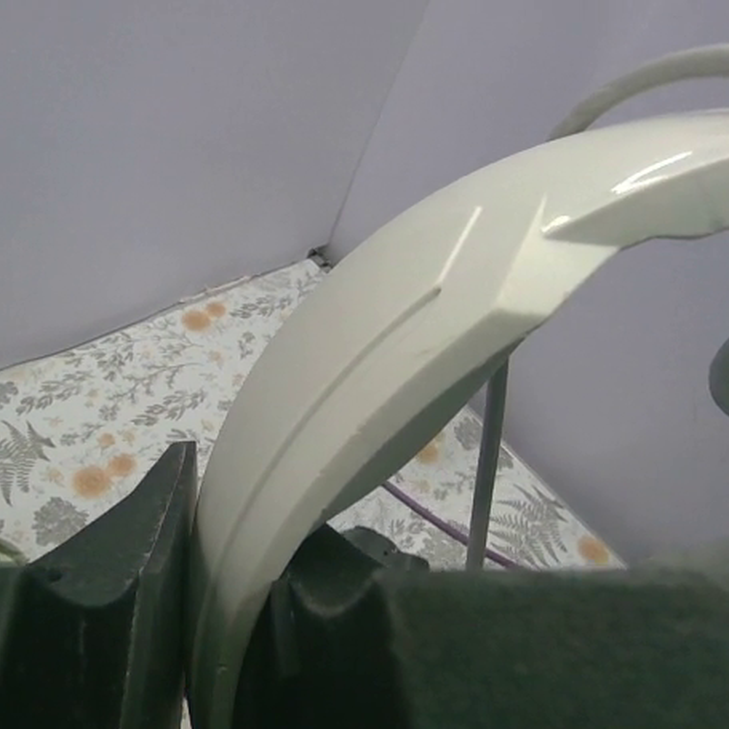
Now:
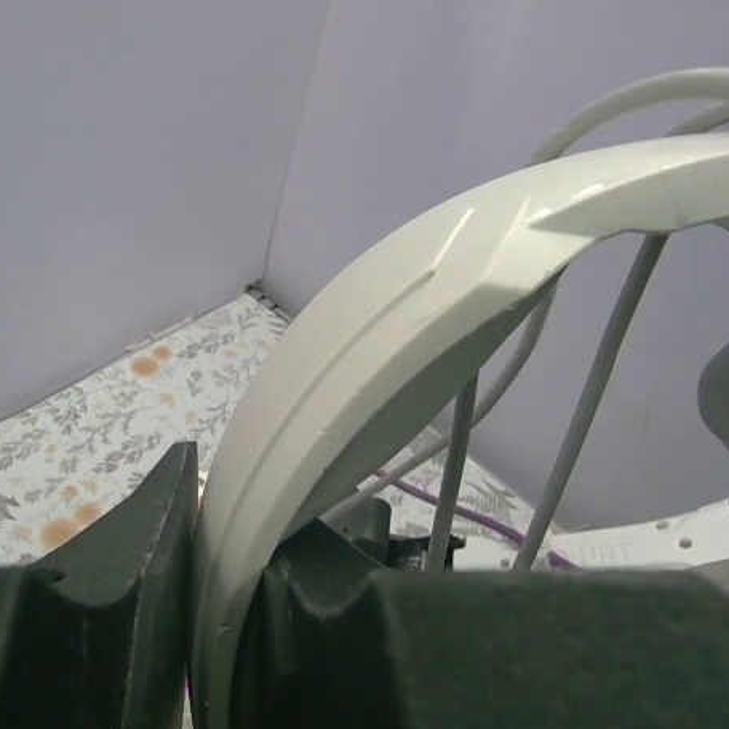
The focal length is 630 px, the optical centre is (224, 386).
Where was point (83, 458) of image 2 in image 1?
[124, 407]
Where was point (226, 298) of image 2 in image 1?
[287, 260]
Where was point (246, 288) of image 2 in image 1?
[309, 253]
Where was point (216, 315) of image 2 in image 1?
[275, 277]
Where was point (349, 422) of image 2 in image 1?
moved
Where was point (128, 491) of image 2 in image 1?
[166, 447]
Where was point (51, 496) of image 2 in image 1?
[88, 442]
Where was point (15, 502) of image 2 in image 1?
[50, 443]
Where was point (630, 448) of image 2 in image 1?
[702, 476]
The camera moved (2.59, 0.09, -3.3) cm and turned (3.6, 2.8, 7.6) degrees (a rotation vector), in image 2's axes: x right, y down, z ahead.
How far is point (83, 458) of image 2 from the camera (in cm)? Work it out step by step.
In image 1: (124, 407)
Lens distortion: small
Corrected for the turn = (124, 407) rotated by (-3.6, -2.8, -7.6) degrees = (98, 462)
Disparity in x = 98 - 83 = 15 px
Pixels from centre = 98 - 224 = -126 px
Depth = (focal length * move right - pixels from centre * move ahead) / disparity = (630 * 2.59 - (-126) * (-3.3)) / 15 = (1631.7 - 415.8) / 15 = 1215.9 / 15 = 81.1 cm
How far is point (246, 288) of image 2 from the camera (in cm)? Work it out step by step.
In image 1: (309, 253)
Lens distortion: small
Corrected for the turn = (309, 253) rotated by (-3.6, -2.8, -7.6) degrees = (262, 286)
Disparity in x = 262 - 246 = 16 px
Pixels from centre = 262 - 224 = 38 px
Depth = (focal length * move right - pixels from centre * move ahead) / disparity = (630 * 2.59 - 38 * (-3.3)) / 16 = (1631.7 - (-125.4)) / 16 = 1757.1 / 16 = 109.8 cm
